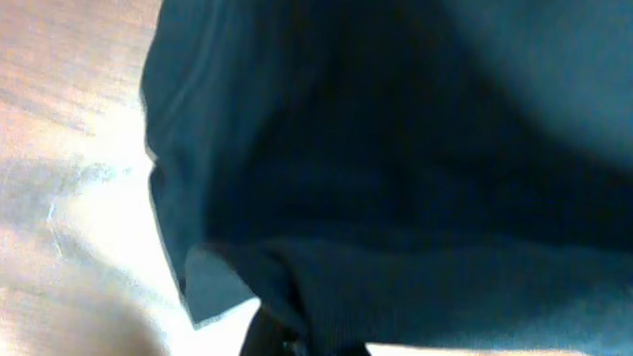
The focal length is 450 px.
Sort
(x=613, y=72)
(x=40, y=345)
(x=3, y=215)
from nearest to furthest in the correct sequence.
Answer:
1. (x=613, y=72)
2. (x=3, y=215)
3. (x=40, y=345)

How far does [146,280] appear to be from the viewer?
20.1cm

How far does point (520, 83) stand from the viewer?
0.536ft

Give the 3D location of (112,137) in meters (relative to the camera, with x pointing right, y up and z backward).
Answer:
(-0.082, 0.016, -0.179)

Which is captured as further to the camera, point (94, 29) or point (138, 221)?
point (138, 221)

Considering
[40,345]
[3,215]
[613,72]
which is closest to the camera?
[613,72]

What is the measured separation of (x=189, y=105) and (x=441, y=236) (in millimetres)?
108

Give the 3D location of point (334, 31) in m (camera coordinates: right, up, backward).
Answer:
(0.006, 0.053, -0.163)

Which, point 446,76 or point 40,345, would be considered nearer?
point 446,76

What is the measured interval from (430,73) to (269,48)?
2.36 inches

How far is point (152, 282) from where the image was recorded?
201mm

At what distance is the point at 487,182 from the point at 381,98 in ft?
0.172

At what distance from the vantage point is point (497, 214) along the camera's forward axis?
0.567ft

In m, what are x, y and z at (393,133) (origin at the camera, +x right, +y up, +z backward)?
(0.029, 0.017, -0.170)

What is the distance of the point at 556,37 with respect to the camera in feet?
0.516

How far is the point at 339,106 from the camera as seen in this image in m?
0.169

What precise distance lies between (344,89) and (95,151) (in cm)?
10.2

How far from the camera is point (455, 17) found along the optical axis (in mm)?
159

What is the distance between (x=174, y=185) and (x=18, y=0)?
8.6 centimetres

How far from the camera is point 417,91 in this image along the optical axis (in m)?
0.167

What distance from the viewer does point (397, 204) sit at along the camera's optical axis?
0.171 m

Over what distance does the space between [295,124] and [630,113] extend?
0.125 m

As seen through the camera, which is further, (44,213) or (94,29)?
(44,213)
